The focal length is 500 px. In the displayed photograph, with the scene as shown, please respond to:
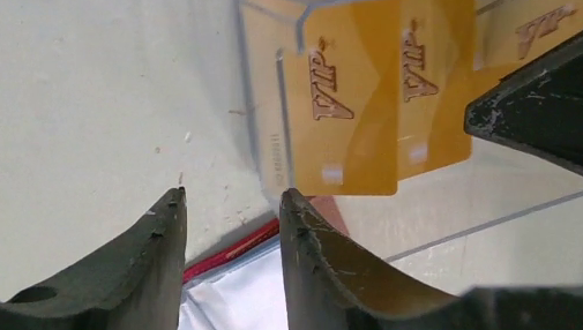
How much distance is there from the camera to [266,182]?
230 mm

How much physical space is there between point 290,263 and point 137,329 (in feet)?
0.151

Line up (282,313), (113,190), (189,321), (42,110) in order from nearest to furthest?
(42,110) < (113,190) < (189,321) < (282,313)

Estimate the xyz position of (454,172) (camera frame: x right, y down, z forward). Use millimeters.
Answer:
(85, 4, 273)

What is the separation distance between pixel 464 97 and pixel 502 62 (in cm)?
2.3

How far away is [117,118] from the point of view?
0.615 feet

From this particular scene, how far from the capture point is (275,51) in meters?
0.200

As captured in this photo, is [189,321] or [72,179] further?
[189,321]

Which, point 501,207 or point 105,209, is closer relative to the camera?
point 105,209

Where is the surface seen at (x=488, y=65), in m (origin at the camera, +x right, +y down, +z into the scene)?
(0.091, -0.047, 0.240)

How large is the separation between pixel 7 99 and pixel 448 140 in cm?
20.0

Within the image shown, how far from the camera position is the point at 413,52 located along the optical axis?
22.5 centimetres

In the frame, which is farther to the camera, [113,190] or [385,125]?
[385,125]

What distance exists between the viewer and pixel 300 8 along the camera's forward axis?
0.642ft

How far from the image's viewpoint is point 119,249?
9.3 cm

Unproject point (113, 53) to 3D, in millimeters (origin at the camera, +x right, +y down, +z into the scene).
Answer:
(-66, -41, 175)

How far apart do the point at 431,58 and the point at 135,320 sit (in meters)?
0.192

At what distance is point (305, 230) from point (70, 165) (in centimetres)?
12.2

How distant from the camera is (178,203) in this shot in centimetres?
12.6

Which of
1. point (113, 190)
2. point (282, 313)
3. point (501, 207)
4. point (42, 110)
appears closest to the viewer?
point (42, 110)

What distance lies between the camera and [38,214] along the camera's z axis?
193 mm

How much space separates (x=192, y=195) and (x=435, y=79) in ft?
0.405

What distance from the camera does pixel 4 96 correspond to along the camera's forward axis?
0.167m
